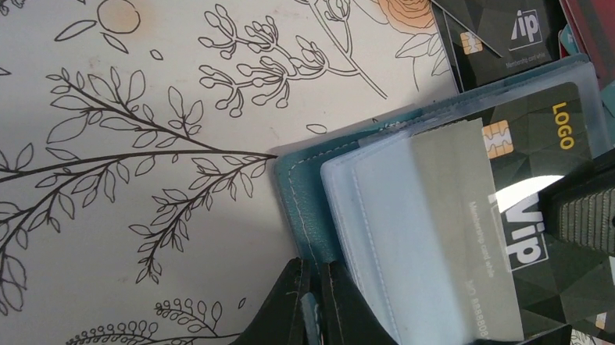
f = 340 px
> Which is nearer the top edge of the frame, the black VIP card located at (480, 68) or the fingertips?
The black VIP card located at (480, 68) is nearer the top of the frame than the fingertips.
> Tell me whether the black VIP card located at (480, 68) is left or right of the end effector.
Horizontally, the black VIP card located at (480, 68) is offset from the gripper to the right.
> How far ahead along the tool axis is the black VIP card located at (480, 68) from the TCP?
To be level with the black VIP card located at (480, 68), the gripper must still advance 65mm.
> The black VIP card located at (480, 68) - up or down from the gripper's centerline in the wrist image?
In the camera picture, the jaws need to travel toward the black VIP card located at (480, 68) by going up.
